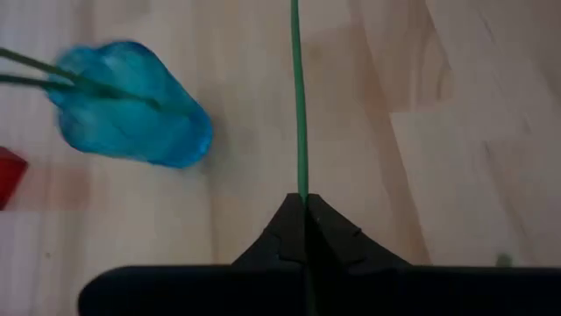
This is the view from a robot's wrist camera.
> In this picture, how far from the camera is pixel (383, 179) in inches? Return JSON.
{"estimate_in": 7.1}
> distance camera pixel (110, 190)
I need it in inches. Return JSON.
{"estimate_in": 9.4}
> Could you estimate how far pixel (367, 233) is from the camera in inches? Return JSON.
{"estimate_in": 6.9}
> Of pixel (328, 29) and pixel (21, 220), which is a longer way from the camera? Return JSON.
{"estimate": "pixel (21, 220)"}
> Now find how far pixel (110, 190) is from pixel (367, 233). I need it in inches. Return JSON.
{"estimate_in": 8.2}
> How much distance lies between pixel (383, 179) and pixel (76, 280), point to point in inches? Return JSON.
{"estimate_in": 9.8}
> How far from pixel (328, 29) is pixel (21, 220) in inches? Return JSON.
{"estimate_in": 12.5}
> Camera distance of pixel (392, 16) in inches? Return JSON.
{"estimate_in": 8.1}
